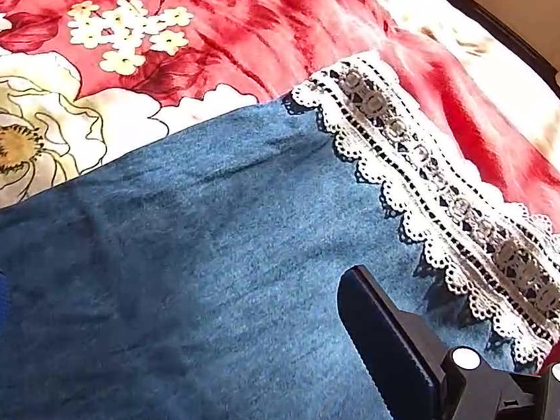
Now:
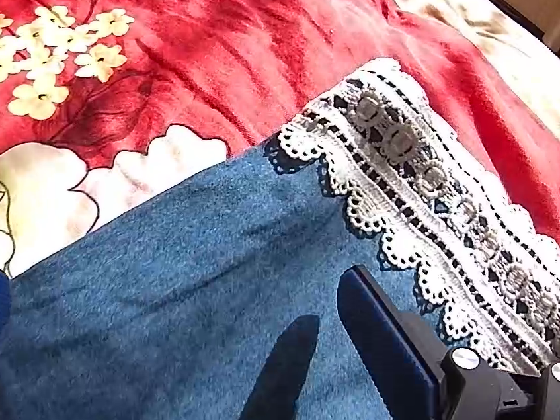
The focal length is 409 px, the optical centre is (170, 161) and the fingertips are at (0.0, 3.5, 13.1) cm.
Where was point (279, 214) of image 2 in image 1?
[289, 134]
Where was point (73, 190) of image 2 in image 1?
[151, 118]
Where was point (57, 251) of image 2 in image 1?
[142, 145]
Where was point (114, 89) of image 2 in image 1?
[179, 60]
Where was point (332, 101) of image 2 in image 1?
[329, 73]
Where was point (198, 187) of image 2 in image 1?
[238, 116]
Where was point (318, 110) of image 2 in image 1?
[318, 78]
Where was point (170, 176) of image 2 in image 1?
[219, 111]
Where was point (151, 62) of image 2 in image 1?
[206, 45]
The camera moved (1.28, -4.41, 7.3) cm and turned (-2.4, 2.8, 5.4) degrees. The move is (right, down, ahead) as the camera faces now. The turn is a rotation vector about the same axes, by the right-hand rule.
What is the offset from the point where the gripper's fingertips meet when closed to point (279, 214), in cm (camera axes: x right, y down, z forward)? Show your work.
Same point in image 1: (289, 134)
Lens distortion: small
Without the rotation = (289, 134) rotated by (2.4, -2.8, -5.4) degrees = (264, 107)
Parallax in y = 107 − 214 = -107 px
Pixels from centre = 107 − 161 = -54 px
Depth = (focal length × move down − pixels from centre × move ahead) / parallax = (409 × (-4.41) − (-54) × 7.3) / (-107) = (-1803.69 − (-394.2)) / (-107) = -1409.49 / (-107) = 13.2 cm
Right of the camera = (x − centre x) × depth / focal length = (279 − 170) × 13.2 / 409 = 3.5 cm
Down from the camera = (y − centre y) × depth / focal length = (214 − 161) × 13.2 / 409 = 1.7 cm
Offset = (right, down, depth) − fingertips = (3.5, 1.7, 13.2) − (0.0, 3.5, 13.1) = (3.5, -1.8, 0.1) cm
Between the fingers? maybe
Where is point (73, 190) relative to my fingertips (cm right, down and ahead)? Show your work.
Same point in image 1: (151, 118)
Lens distortion: small
Without the rotation = (151, 118) rotated by (2.4, -2.8, -5.4) degrees = (126, 103)
Parallax in y = 103 − 190 = -87 px
Pixels from centre = 103 − 161 = -58 px
Depth = (focal length × move down − pixels from centre × move ahead) / parallax = (409 × (-4.41) − (-58) × 7.3) / (-87) = (-1803.69 − (-423.4)) / (-87) = -1380.29 / (-87) = 15.9 cm
Right of the camera = (x − centre x) × depth / focal length = (73 − 170) × 15.9 / 409 = -3.8 cm
Down from the camera = (y − centre y) × depth / focal length = (190 − 161) × 15.9 / 409 = 1.1 cm
Offset = (right, down, depth) − fingertips = (-3.8, 1.1, 15.9) − (0.0, 3.5, 13.1) = (-3.8, -2.4, 2.8) cm
Between the fingers? no
